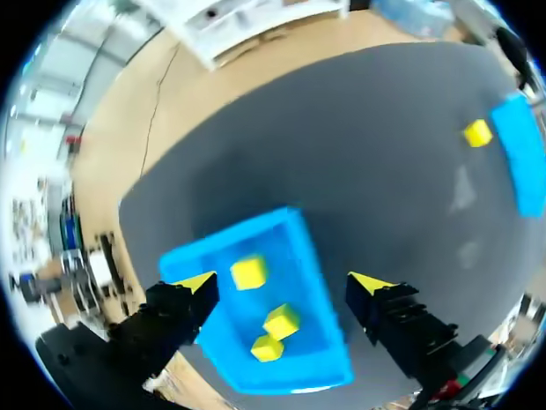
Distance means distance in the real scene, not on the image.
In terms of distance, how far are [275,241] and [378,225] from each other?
124 millimetres

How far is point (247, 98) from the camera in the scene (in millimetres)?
225

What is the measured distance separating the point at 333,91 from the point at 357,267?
223 mm

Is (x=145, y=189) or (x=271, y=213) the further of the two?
(x=145, y=189)

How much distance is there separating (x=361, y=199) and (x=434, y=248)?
13.0 cm

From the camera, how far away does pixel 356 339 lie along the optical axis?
0.634ft

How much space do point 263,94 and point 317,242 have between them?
0.665 feet

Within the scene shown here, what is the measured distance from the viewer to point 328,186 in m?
0.20

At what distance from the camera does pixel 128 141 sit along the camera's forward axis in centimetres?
126.3

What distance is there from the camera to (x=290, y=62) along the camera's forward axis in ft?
3.09

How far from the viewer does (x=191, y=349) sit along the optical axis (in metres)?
0.26

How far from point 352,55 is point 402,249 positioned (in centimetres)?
27.8

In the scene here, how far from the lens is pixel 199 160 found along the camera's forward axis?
0.798 feet

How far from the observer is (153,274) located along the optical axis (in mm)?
274

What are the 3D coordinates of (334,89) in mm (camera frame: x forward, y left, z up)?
(197, -77, 150)

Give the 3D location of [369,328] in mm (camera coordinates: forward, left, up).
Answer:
(66, -46, -60)

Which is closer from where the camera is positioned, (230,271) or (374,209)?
(374,209)

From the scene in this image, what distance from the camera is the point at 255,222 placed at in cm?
15.1

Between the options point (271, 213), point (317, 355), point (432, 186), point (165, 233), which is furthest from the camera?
point (165, 233)

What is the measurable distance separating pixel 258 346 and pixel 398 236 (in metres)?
0.23

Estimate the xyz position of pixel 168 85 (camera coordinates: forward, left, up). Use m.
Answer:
(1.143, 0.897, 1.010)

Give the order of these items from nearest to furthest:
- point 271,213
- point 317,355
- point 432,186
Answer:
point 271,213 < point 432,186 < point 317,355

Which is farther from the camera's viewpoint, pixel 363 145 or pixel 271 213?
pixel 363 145
